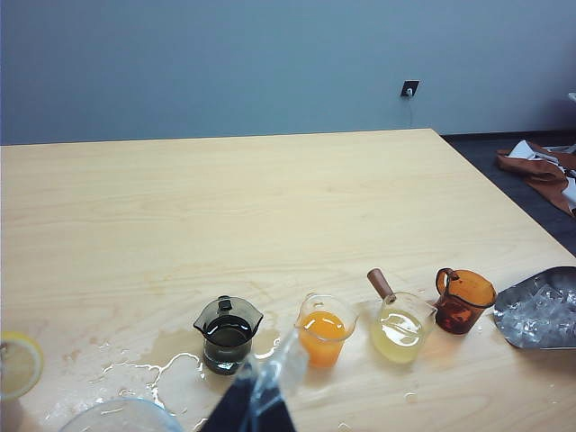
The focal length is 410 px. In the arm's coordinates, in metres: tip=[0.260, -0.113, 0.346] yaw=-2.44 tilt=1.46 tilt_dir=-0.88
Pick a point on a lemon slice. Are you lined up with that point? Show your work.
Lemon slice: at (18, 364)
Spot straight below the gripper: below the image
Gap right in the image ≈ -0.183 m
Gap up in the image ≈ 0.130 m
Image right, in the arm's axes = (cos(yaw), sin(yaw)) = (cos(-2.44), sin(-2.44)) = (-0.764, -0.645)
Image up, in the arm's axes = (-sin(yaw), cos(yaw)) = (0.645, -0.764)
Move = gap right * image right + gap up * image up = -0.183 * (-0.764, -0.645) + 0.130 * (0.645, -0.764) = (0.224, 0.019) m
Target = tip + move = (0.260, -0.113) + (0.224, 0.019) = (0.484, -0.094) m
Length of the move = sqrt(0.224^2 + 0.019^2) = 0.225 m
Lined up (within 0.02 m)? 0.225 >= 0.02, so no
